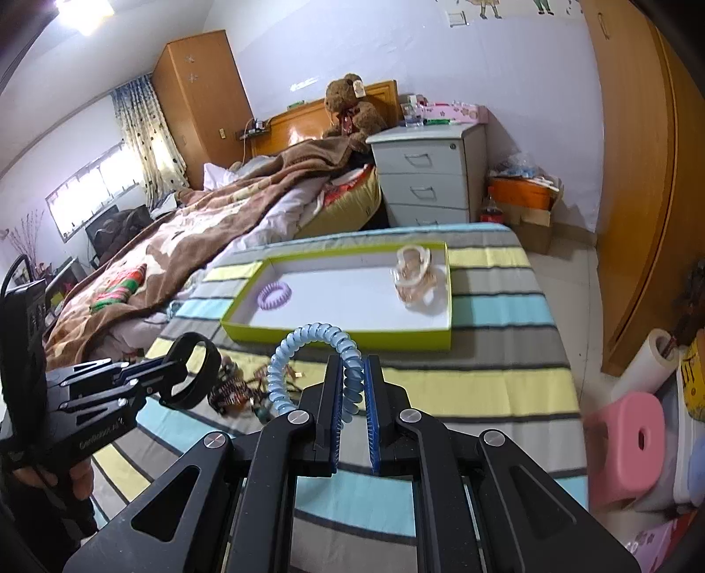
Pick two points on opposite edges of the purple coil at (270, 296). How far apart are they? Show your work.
Real size ≈ 5.4 cm
Edge pixels: (257, 303), (290, 287)
Apparent size = √((290 - 257)² + (303 - 287)²) = 37 px
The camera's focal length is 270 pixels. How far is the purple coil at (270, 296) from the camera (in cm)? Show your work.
Distance from the camera = focal length × real size / apparent size = 270 × 5.4 / 37 = 39.4 cm
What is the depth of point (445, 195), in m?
0.96
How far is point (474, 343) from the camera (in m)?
0.25
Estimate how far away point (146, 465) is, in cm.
20.3
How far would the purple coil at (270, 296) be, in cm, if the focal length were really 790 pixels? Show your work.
Distance from the camera = focal length × real size / apparent size = 790 × 5.4 / 37 = 115.3 cm
